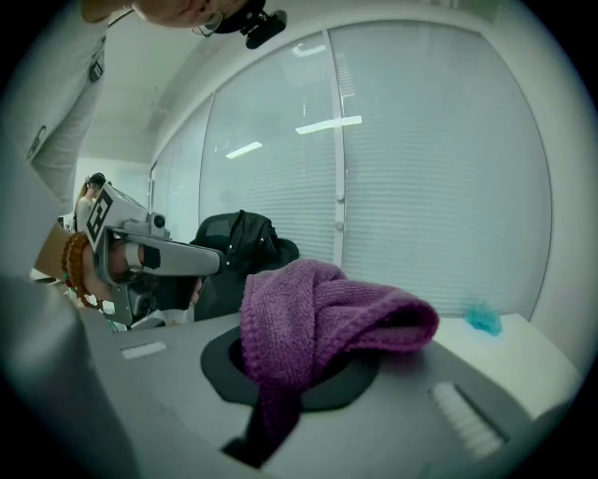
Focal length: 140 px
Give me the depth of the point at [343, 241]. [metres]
0.550 m

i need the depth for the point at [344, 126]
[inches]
19.6 in

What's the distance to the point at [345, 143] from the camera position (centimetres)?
50.9 cm

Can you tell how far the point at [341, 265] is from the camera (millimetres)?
565 mm

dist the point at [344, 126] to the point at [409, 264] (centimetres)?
62.0 cm

